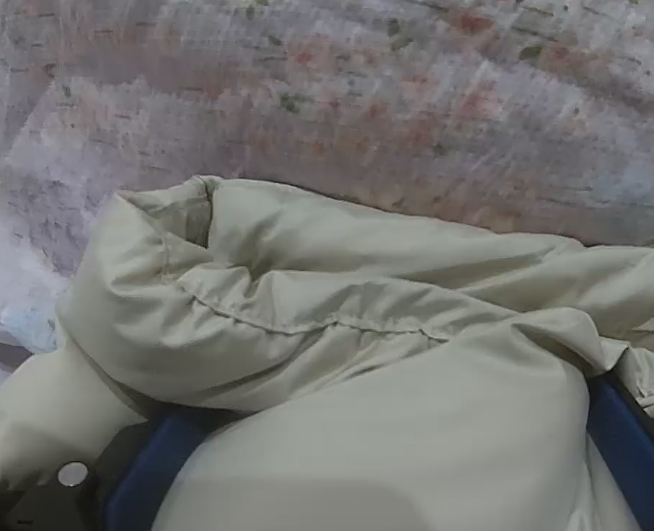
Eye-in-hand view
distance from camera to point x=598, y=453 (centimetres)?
I'd estimate 8.9 cm.
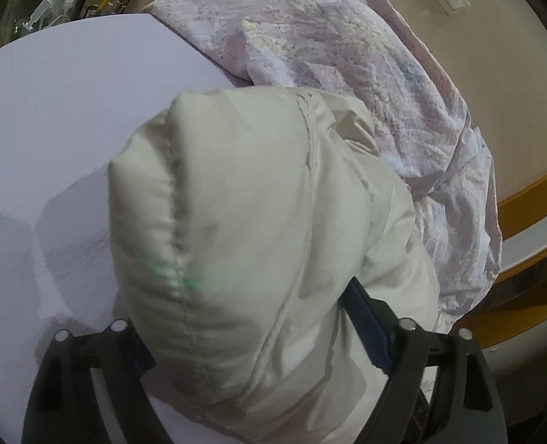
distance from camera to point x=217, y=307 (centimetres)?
I'd estimate 5.8 cm.
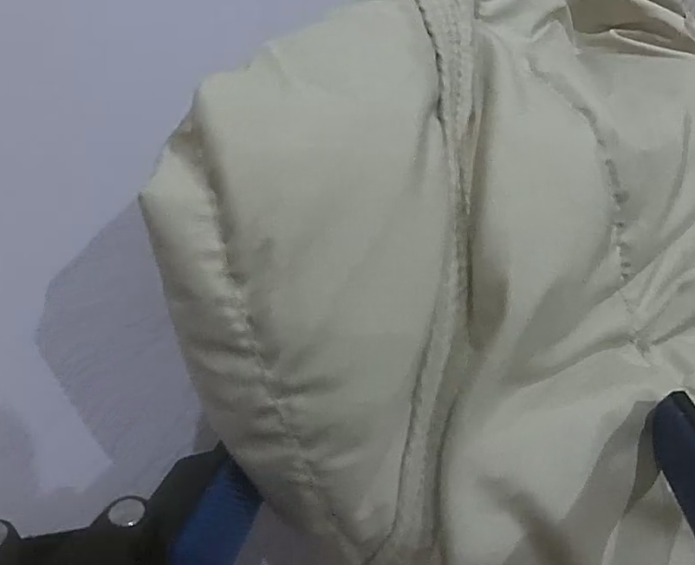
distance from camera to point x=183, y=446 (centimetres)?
I'd estimate 15.4 cm.
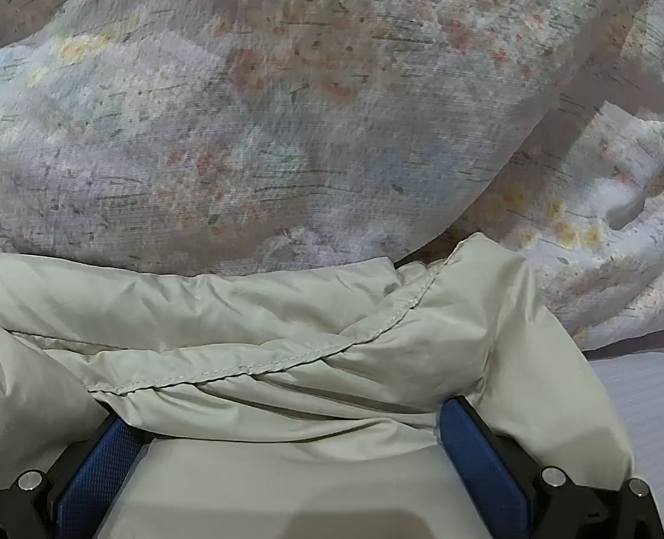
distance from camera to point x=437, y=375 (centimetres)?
I'd estimate 10.3 cm.
